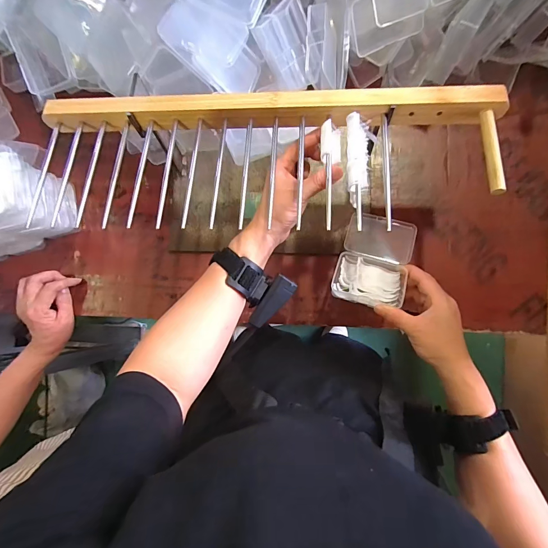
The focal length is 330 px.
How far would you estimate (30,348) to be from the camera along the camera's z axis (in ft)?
1.614

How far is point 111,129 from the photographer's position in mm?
389

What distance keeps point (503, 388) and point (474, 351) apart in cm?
17.1

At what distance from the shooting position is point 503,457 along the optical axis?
33.7 cm

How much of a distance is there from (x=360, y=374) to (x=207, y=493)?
27.8 cm

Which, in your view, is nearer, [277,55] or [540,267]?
[277,55]

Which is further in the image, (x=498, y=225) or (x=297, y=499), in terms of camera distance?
(x=498, y=225)

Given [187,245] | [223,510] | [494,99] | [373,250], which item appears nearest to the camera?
[223,510]

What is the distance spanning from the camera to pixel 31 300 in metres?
0.475

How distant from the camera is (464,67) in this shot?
1.488 feet

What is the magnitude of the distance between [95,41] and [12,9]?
4.81 inches

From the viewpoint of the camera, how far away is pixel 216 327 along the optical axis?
0.344 meters

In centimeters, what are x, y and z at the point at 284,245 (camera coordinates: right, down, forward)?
(1.5, -4.2, 48.5)

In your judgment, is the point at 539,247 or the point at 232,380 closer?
the point at 232,380

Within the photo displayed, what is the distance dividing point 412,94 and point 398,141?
17.0cm

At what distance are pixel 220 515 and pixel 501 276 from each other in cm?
46.3

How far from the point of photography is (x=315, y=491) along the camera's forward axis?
193 millimetres

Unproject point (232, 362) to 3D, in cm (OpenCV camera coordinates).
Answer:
(-5.5, 11.7, 43.4)

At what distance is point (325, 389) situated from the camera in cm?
36.5

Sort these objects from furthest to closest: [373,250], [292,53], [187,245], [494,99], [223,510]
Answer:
[187,245] → [373,250] → [292,53] → [494,99] → [223,510]

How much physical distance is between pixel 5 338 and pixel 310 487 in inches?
34.91

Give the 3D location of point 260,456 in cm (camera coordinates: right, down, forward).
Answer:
(-0.8, 11.6, 20.8)

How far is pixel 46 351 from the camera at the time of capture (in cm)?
49.5
